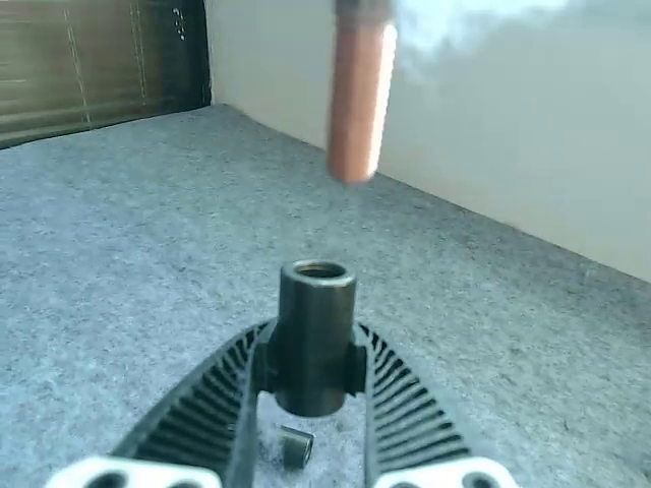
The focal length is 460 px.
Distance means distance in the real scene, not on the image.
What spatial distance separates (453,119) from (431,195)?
0.09 m

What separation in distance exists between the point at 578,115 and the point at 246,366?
41.9 cm

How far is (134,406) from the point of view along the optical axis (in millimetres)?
280

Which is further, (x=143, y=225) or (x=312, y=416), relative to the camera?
(x=143, y=225)

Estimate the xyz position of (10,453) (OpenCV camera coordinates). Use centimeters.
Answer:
(-17.9, 11.5, 24.9)

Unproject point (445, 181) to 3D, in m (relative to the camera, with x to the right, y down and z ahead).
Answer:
(0.126, -0.073, 0.533)

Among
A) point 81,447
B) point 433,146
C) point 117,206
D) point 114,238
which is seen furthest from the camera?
point 433,146

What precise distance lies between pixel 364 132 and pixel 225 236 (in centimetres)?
38.1

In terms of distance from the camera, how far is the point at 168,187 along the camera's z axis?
51.5 centimetres

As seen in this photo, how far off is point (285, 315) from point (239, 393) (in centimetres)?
2.2

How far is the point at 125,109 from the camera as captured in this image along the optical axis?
0.72m

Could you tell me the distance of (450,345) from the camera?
0.34 metres

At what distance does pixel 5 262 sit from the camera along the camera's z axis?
38.6 centimetres

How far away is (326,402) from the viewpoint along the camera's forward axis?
0.370ft

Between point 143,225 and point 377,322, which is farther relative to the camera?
point 143,225

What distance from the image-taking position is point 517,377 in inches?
12.64

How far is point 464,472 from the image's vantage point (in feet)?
0.24

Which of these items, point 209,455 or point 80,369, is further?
point 80,369

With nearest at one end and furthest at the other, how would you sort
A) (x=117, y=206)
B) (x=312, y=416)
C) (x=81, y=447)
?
1. (x=312, y=416)
2. (x=81, y=447)
3. (x=117, y=206)

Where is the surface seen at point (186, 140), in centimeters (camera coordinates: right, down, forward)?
(-20.6, -14.2, 63.0)

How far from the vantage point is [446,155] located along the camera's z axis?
519 mm

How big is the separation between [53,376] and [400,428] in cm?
28.8

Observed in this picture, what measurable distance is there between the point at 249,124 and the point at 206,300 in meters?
0.40
